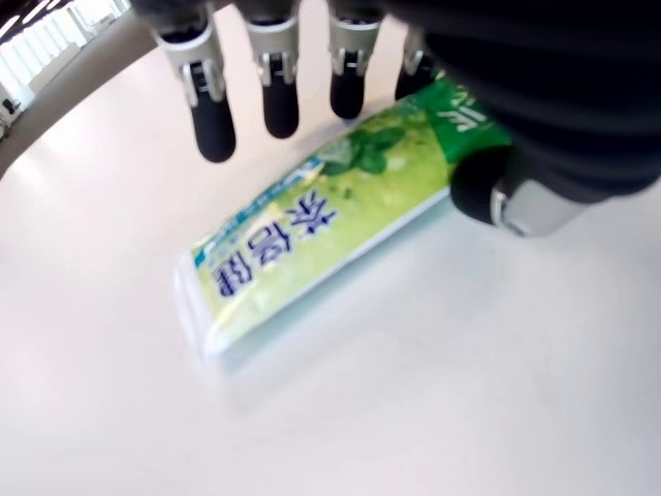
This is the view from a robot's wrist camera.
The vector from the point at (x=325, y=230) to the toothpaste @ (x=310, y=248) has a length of 6 mm.
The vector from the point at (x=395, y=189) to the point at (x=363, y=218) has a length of 12 mm.
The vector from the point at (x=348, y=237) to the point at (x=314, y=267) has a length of 12 mm.
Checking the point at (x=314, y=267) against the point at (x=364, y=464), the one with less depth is the point at (x=364, y=464).
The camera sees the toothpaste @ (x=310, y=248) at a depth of 115 mm.
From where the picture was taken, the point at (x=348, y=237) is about 115 mm away.
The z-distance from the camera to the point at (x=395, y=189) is 115 mm.
